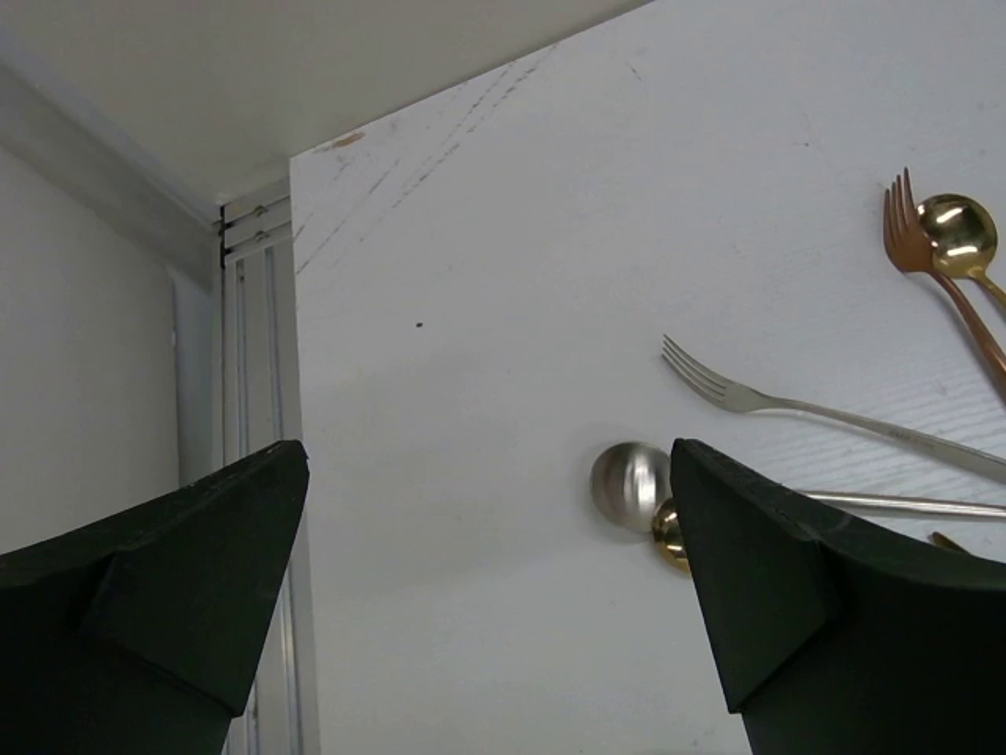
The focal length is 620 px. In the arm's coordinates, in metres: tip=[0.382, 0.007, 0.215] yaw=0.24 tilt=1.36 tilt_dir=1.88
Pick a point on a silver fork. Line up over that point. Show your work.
Silver fork: at (717, 389)
Where the gripper would land: (615, 579)
Error right in the image ≈ 0.065 m
Error up in the image ≈ 0.098 m
Image right, in the arm's axes = (cos(yaw), sin(yaw)) = (cos(0.24), sin(0.24)) = (0.971, 0.238)
Image up, in the arm's axes = (-sin(yaw), cos(yaw)) = (-0.238, 0.971)
Move = error right · image right + error up · image up = 0.065 · (0.971, 0.238) + 0.098 · (-0.238, 0.971) = (0.040, 0.111) m
New position = tip + move = (0.382, 0.007) + (0.040, 0.111) = (0.422, 0.118) m
Length of the move = √(0.040² + 0.111²) = 0.118 m
Already lined up (within 0.02 m)? 0.118 ≥ 0.02, so no
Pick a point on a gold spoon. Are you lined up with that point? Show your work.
Gold spoon: at (959, 227)
Where the gripper would land: (615, 579)
Error right in the image ≈ 0.197 m
Error up in the image ≈ 0.163 m
Image right, in the arm's axes = (cos(yaw), sin(yaw)) = (cos(0.24), sin(0.24)) = (0.971, 0.238)
Image up, in the arm's axes = (-sin(yaw), cos(yaw)) = (-0.238, 0.971)
Move = error right · image right + error up · image up = 0.197 · (0.971, 0.238) + 0.163 · (-0.238, 0.971) = (0.152, 0.205) m
New position = tip + move = (0.382, 0.007) + (0.152, 0.205) = (0.534, 0.212) m
Length of the move = √(0.152² + 0.205²) = 0.255 m
Lined up (within 0.02 m)? 0.255 ≥ 0.02, so no
